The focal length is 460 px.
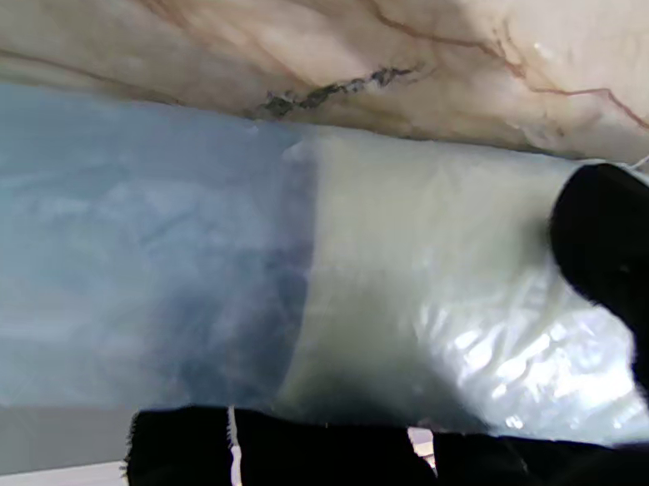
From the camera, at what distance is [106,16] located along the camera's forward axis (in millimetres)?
86

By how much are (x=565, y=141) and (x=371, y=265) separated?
3.26 inches

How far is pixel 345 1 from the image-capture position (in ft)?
0.277

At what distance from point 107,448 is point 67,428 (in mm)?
33

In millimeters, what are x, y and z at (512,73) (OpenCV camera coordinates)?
(44, -40, 102)

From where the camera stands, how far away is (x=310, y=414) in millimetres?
91

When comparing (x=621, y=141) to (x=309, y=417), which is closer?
(x=309, y=417)

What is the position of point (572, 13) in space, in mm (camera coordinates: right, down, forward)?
(51, -47, 88)

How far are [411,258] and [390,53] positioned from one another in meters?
0.044

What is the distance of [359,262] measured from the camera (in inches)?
3.32

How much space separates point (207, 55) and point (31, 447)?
32.3 centimetres

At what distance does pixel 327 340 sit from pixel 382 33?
6.2 cm

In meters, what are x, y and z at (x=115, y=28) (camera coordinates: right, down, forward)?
(-0.038, -0.039, 0.089)

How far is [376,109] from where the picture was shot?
0.362 feet

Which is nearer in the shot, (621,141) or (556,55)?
(556,55)

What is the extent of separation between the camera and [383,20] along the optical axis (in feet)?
0.289

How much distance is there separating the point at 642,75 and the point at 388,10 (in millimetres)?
69

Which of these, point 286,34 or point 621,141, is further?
point 621,141

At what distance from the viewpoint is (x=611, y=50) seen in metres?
0.096

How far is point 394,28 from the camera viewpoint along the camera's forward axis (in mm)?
90

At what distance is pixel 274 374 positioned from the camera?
90 millimetres
